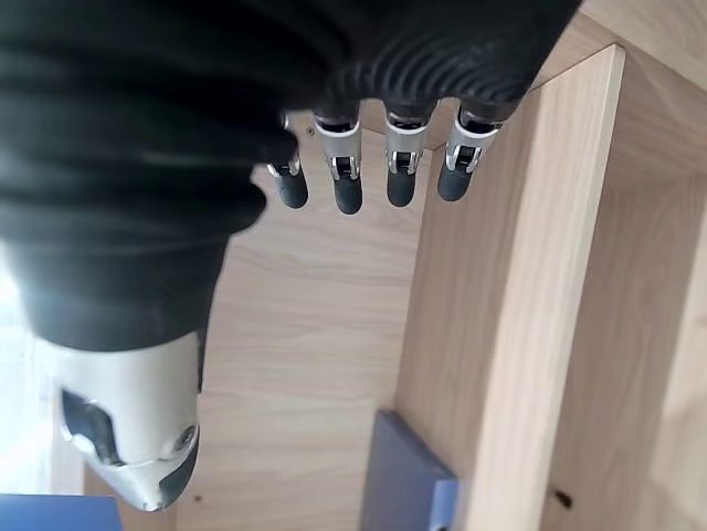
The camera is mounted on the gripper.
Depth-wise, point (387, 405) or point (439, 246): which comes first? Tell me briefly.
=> It's point (439, 246).
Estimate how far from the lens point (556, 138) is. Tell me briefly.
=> It's roughly 366 mm from the lens.
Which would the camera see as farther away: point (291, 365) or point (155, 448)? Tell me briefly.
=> That would be point (291, 365).
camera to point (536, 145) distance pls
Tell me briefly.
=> That's 390 mm.
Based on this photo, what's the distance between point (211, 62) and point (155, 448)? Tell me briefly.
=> Roughly 66 mm in a straight line.
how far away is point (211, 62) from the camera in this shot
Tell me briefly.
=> Maybe 45 mm.
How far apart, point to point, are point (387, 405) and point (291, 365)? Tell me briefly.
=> About 204 mm.
